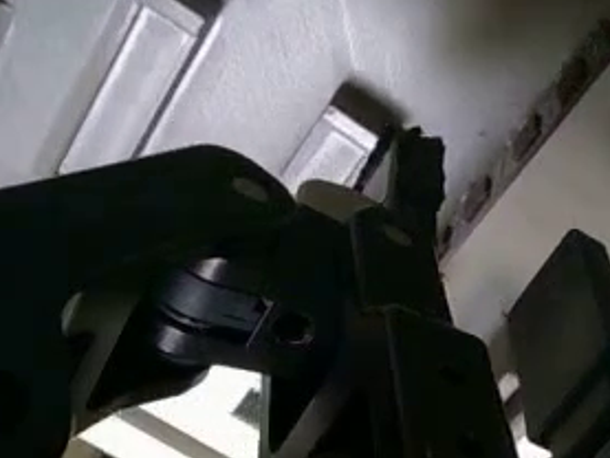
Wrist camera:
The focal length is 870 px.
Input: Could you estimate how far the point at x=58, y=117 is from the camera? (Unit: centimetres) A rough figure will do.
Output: Approximately 21 cm.
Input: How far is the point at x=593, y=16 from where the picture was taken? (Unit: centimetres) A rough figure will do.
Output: Maybe 18 cm.
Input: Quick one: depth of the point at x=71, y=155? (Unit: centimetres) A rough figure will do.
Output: Roughly 21 cm.
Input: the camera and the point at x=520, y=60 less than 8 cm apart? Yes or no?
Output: no
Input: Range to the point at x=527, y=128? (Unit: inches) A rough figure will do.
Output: About 7 in.
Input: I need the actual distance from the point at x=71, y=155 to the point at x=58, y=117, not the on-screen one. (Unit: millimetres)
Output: My estimate is 9 mm.
